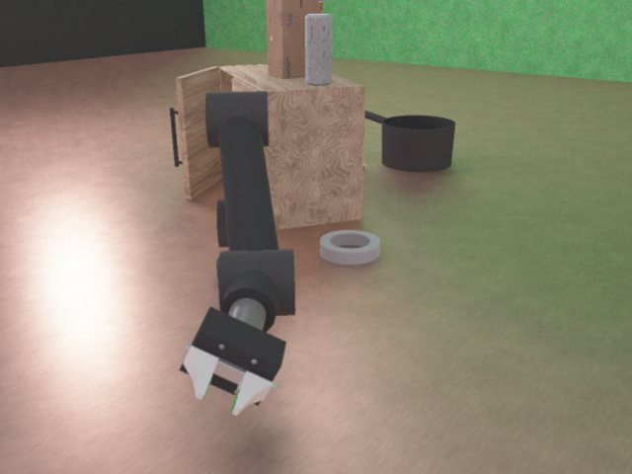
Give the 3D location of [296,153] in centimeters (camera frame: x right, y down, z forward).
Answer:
(-3.8, -16.6, 127.1)

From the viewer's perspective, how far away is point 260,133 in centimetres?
91.5

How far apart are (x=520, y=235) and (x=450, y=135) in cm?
50.7

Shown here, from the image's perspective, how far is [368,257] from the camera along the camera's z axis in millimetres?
1157

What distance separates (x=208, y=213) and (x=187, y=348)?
0.830m

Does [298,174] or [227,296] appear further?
[298,174]

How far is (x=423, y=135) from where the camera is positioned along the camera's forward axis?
5.473 feet

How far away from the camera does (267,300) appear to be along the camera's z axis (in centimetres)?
70.6

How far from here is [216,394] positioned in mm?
791

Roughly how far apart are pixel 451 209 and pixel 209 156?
0.599 meters

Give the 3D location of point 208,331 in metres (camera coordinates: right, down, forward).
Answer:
(-0.101, 0.089, 0.604)

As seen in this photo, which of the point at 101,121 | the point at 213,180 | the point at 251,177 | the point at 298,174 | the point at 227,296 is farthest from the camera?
the point at 101,121

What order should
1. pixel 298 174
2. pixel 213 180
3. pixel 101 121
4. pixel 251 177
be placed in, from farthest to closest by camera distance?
1. pixel 101 121
2. pixel 213 180
3. pixel 298 174
4. pixel 251 177

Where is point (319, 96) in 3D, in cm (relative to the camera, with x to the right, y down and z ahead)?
(0.7, -27.4, 124.5)

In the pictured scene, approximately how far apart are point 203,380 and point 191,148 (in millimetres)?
971

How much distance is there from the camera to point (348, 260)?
3.769ft

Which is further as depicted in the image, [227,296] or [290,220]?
[290,220]

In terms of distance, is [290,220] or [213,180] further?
[213,180]

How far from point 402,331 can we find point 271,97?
21.09 inches

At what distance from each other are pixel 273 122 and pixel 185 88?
0.970 ft

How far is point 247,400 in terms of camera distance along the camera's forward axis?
1.912 ft

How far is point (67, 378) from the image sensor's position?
824 mm

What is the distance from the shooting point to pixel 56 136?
2.127 m
